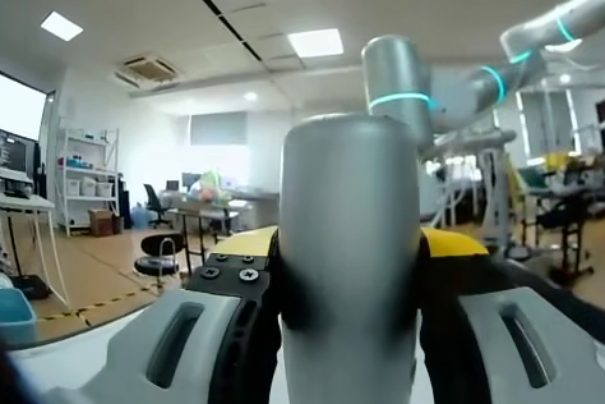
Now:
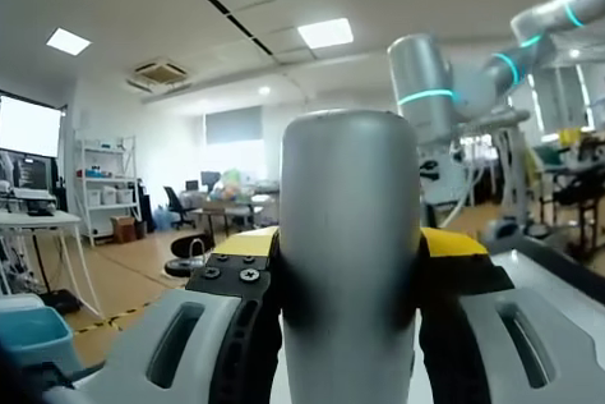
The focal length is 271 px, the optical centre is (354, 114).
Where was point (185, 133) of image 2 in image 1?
[170, 132]
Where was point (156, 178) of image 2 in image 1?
[136, 174]
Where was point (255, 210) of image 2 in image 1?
[231, 215]
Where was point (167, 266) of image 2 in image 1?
[138, 263]
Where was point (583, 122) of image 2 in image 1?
[570, 146]
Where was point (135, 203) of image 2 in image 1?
[114, 198]
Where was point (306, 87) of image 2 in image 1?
[294, 96]
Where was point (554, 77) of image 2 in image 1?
[543, 102]
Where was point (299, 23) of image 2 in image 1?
[289, 30]
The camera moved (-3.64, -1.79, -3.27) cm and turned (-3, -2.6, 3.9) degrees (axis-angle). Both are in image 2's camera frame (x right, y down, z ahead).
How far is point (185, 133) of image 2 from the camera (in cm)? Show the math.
Match in image 1: (170, 132)
Lens distortion: too large to triangulate
Depth ≈ 524.5 cm
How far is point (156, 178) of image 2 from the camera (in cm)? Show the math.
Match in image 1: (136, 174)
Lens distortion: too large to triangulate
Depth ≈ 415.9 cm
